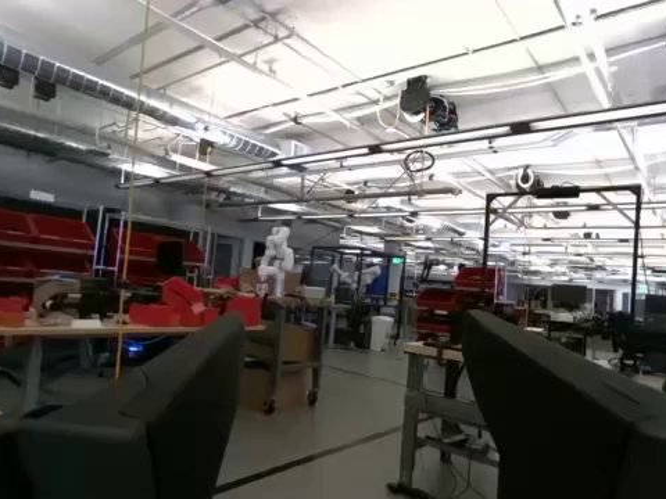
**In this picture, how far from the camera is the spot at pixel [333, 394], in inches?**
151.8 inches

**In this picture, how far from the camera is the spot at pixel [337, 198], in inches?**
191.8 inches

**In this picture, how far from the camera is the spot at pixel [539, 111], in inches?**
157.0 inches

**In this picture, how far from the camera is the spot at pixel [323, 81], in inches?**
151.7 inches

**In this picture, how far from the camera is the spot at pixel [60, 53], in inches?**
128.8 inches

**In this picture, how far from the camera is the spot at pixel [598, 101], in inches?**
149.4 inches

